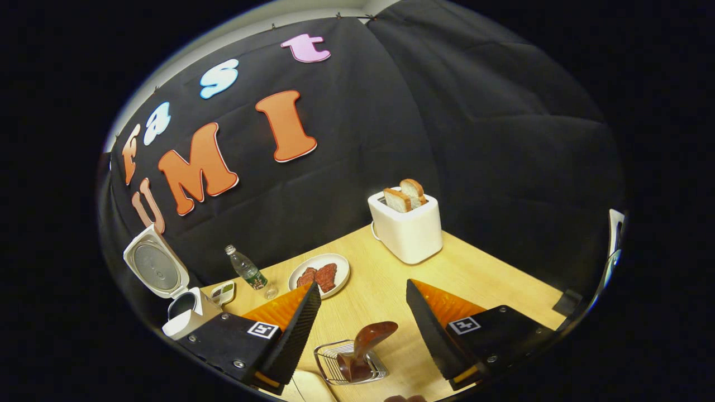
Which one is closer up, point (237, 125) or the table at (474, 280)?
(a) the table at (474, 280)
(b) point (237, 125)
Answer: (a) the table at (474, 280)
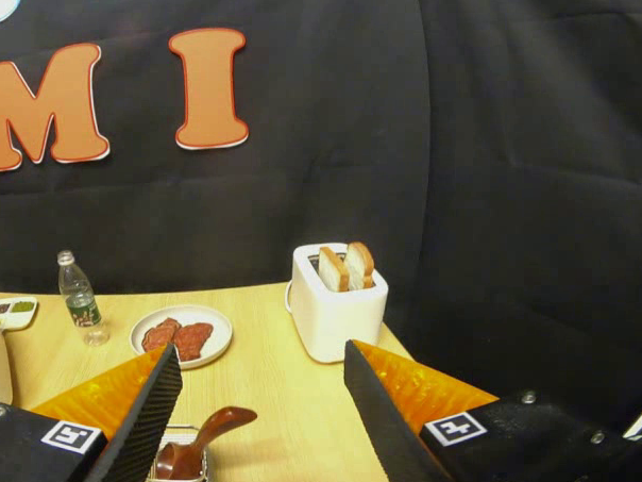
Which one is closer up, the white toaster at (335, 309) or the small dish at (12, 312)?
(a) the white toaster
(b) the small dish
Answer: (a) the white toaster
